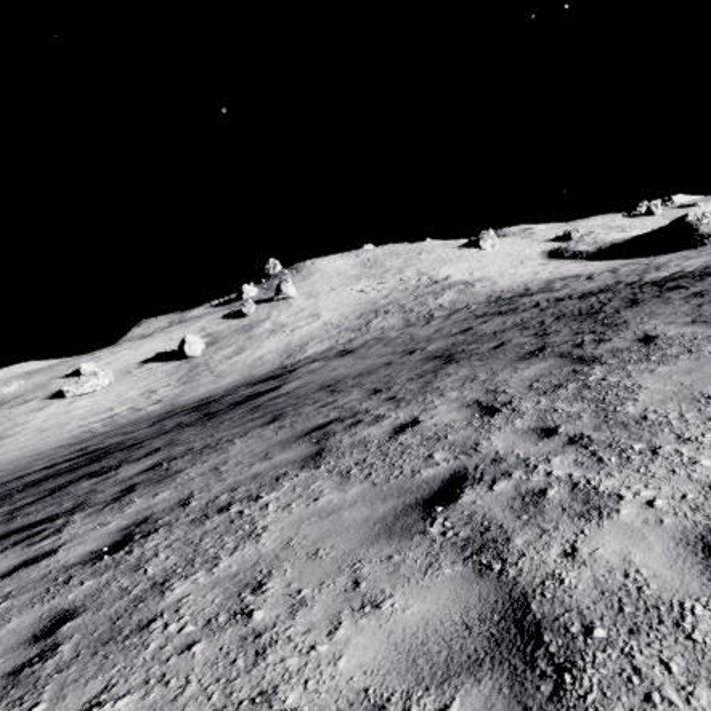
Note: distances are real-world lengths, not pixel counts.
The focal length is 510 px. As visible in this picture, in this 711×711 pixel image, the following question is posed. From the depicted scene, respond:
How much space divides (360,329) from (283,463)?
3561 cm

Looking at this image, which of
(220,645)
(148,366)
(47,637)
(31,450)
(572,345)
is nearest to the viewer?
(220,645)

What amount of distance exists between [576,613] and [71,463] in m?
15.4

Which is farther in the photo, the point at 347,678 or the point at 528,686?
the point at 347,678

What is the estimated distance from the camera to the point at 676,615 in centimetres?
216

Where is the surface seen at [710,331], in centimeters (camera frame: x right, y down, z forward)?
(499, -33, 692)

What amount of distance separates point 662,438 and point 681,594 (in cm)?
193

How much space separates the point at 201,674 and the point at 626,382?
16.4 feet

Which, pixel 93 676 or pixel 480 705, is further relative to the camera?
pixel 93 676

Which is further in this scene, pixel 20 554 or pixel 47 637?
pixel 20 554

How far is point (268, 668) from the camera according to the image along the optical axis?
2.56 m

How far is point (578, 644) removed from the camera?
7.08 ft

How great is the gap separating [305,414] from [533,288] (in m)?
29.1

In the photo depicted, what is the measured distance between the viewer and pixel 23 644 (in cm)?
346

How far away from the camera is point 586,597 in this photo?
242 cm

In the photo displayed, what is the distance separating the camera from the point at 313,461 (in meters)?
5.95

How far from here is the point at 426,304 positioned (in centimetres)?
4421

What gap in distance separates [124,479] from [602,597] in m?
7.87

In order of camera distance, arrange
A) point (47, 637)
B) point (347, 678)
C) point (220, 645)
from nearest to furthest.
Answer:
point (347, 678) < point (220, 645) < point (47, 637)

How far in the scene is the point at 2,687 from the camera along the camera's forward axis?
9.89 ft

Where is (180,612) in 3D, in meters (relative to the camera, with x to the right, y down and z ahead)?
(-1.07, 1.59, 3.30)

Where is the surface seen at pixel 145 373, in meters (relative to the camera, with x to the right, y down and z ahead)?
(-18.13, 1.53, 45.86)

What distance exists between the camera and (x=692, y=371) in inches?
211
